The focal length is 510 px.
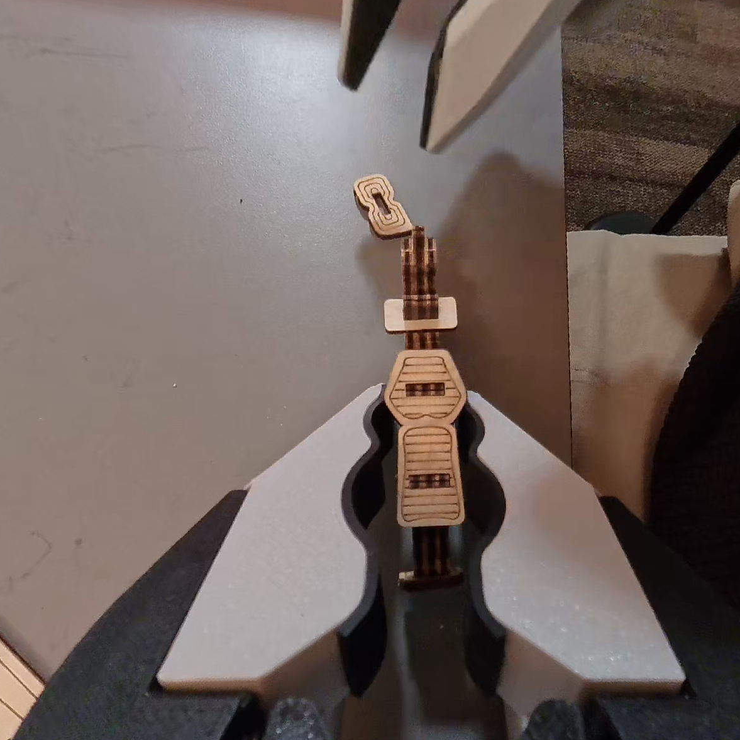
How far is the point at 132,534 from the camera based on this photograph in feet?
0.473

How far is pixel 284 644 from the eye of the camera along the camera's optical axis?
0.214ft

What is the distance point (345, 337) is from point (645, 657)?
0.127 meters

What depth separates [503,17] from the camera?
0.415ft

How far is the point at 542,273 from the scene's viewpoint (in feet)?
0.582

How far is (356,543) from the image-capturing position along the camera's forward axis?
0.081m

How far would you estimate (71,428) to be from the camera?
0.156 meters

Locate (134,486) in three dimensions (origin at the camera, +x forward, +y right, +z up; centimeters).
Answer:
(14.9, -6.5, -3.5)

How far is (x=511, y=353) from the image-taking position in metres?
0.166

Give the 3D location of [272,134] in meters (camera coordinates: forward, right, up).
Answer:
(0.197, -0.031, 0.079)

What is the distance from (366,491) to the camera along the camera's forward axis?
10.1 cm

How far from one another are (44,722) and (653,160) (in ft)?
4.515

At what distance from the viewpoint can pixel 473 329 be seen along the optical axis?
0.169 m

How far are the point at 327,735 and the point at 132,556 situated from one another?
107 millimetres

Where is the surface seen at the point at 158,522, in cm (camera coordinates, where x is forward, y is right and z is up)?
(14.5, -5.8, -4.4)
